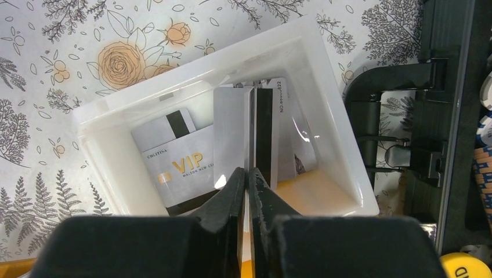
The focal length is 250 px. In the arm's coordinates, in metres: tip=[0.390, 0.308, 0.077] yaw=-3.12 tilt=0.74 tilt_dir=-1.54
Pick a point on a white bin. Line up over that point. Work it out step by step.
White bin: at (123, 106)
Spot straight below the gripper: (248, 151)
Error right in the image ≈ -0.069 m
Error up in the image ≈ 0.040 m
Image right, in the arm's axes = (cos(yaw), sin(yaw)) = (cos(-3.12), sin(-3.12)) = (-1.000, -0.022)
Image up, in the arm's axes = (-sin(yaw), cos(yaw)) = (0.022, -1.000)
Move = error right × image right + error up × image up = -0.069 × (-1.000, -0.022) + 0.040 × (0.022, -1.000) = (0.070, -0.038) m
Target = tip + move = (0.390, 0.308) + (0.070, -0.038) = (0.460, 0.270) m
Length of the move = √(0.070² + (-0.038)²) = 0.080 m
Already lined up (within 0.02 m)? 0.080 ≥ 0.02, so no
